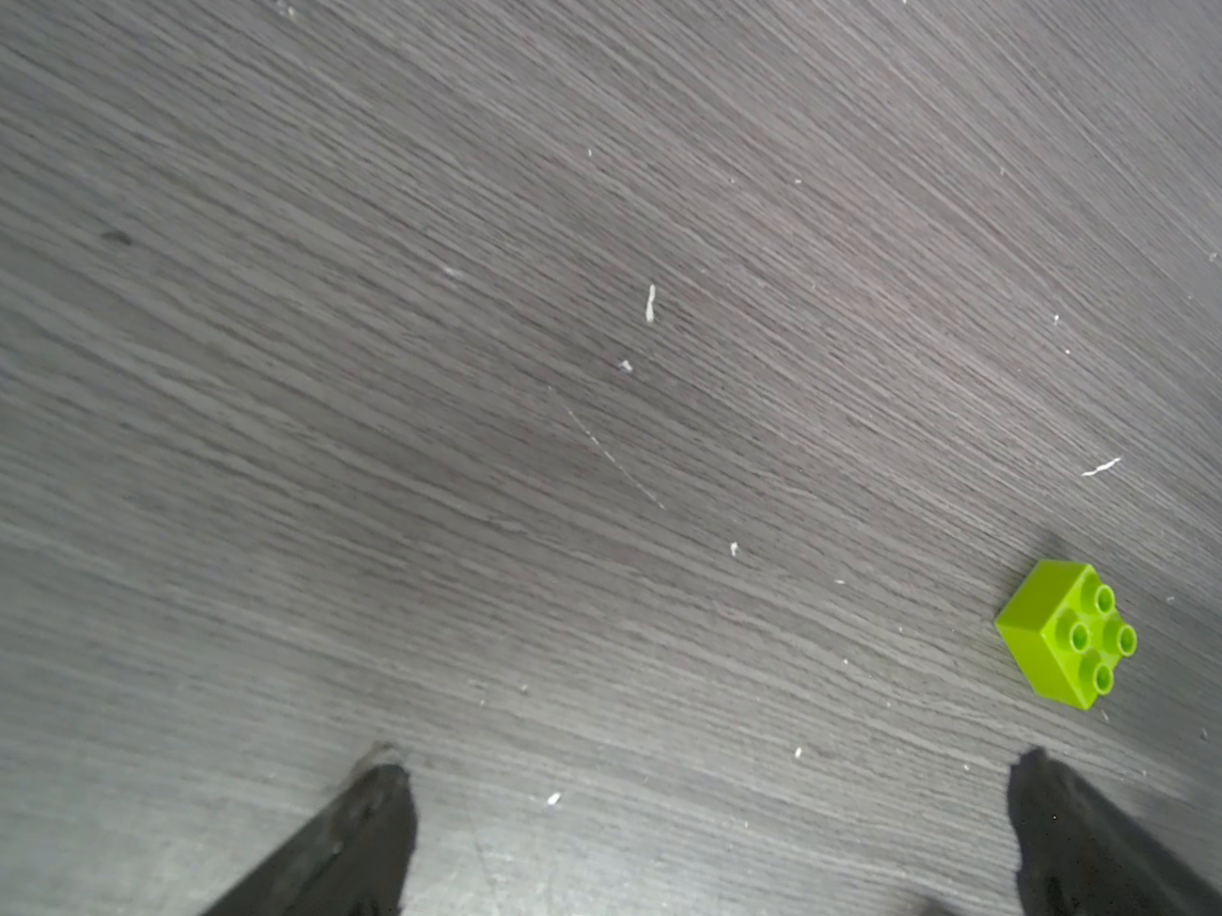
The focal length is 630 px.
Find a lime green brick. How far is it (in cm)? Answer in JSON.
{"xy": [1068, 636], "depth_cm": 19.3}
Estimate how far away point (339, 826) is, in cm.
8.0
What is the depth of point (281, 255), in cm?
13.6
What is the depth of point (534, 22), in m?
0.16
